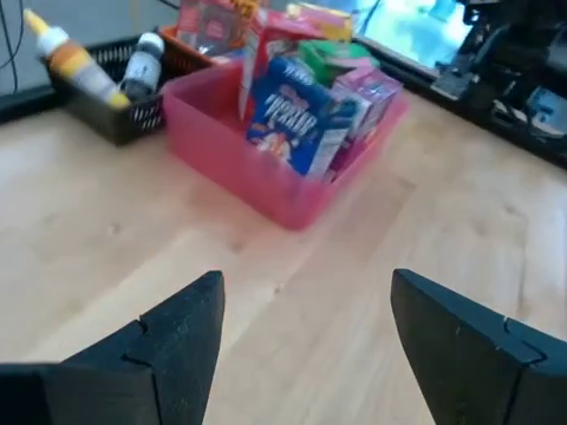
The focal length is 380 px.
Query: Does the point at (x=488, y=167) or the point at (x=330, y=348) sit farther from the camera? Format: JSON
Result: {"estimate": "point at (x=488, y=167)"}
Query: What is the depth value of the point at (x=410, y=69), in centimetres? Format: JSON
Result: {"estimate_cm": 73.6}
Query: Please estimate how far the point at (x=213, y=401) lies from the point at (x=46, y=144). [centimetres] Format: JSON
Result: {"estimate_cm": 28.1}
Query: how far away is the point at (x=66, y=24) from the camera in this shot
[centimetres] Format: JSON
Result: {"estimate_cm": 228.0}
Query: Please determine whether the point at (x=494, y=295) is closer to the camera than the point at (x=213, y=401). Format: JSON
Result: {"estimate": false}
